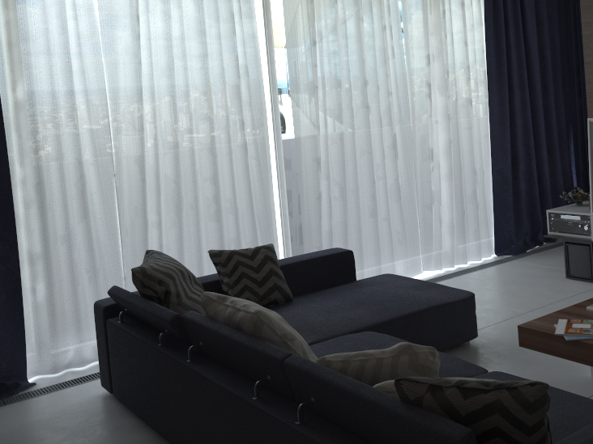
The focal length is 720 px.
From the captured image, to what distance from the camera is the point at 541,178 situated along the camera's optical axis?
6.54 metres

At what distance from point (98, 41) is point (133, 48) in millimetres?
207

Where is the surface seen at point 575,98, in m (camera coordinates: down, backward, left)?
(-1.18, -6.62, -2.67)

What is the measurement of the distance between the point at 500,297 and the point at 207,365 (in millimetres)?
2769

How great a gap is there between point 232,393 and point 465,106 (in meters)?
4.03

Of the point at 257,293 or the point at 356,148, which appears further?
the point at 356,148

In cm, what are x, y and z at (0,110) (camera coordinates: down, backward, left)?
(-62, -402, 163)

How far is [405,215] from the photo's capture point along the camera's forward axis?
5723 millimetres

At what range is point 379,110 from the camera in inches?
215

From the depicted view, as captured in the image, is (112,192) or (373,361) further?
(112,192)

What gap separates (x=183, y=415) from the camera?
3.09 metres

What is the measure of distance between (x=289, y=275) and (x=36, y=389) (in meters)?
1.54

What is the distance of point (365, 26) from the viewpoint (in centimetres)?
538

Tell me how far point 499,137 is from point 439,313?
2.74m

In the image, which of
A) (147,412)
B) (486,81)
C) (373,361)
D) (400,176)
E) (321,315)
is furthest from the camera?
(486,81)

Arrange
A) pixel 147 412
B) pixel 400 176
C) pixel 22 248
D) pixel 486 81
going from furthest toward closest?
1. pixel 486 81
2. pixel 400 176
3. pixel 22 248
4. pixel 147 412

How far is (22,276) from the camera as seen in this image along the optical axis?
14.0 ft

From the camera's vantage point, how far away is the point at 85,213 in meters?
4.36

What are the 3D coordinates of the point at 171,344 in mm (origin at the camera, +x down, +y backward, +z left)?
(532, -3281, 547)

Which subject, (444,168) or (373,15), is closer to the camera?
(373,15)

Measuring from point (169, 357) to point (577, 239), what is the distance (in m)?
3.36

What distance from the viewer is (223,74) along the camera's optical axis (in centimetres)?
478

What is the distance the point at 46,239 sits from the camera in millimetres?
4256
